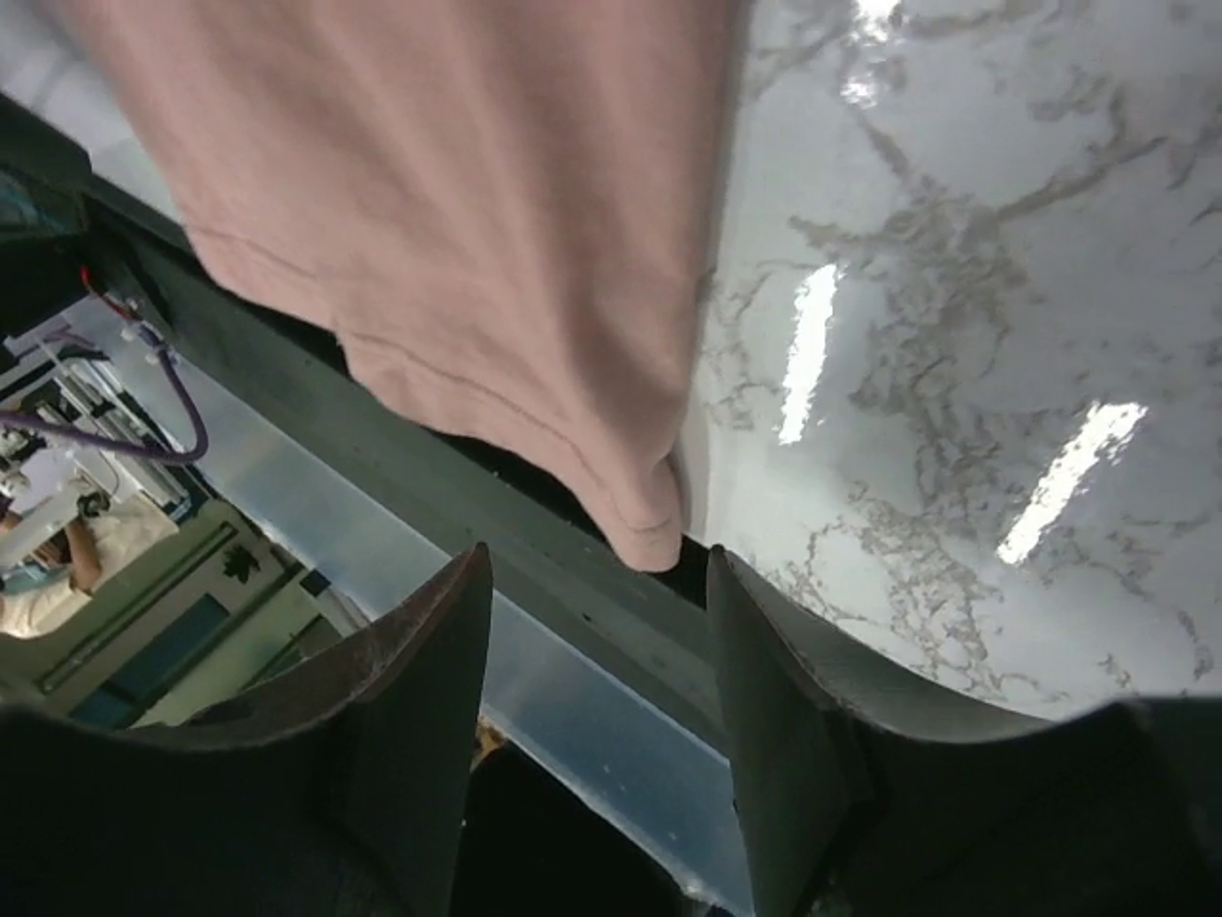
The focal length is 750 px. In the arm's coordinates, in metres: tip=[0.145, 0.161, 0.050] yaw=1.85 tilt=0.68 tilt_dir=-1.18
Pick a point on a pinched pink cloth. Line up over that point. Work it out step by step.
Pinched pink cloth: at (464, 186)
Spot straight below the gripper: (715, 434)
Error right in the picture ~ -0.068 m
Error up in the picture ~ 0.037 m
Picture right, in the arm's axes = (cos(yaw), sin(yaw)) = (cos(1.85), sin(1.85)) = (-0.276, 0.961)
Picture up, in the arm's axes = (-sin(yaw), cos(yaw)) = (-0.961, -0.276)
Move = error right * picture right + error up * picture up = -0.068 * (-0.276, 0.961) + 0.037 * (-0.961, -0.276) = (-0.017, -0.076) m
Goal = tip + move = (0.145, 0.161) + (-0.017, -0.076) = (0.128, 0.085) m
Length of the move = sqrt((-0.017)**2 + (-0.076)**2) = 0.078 m
Lined up already (within 0.02 m)? 0.078 >= 0.02, so no
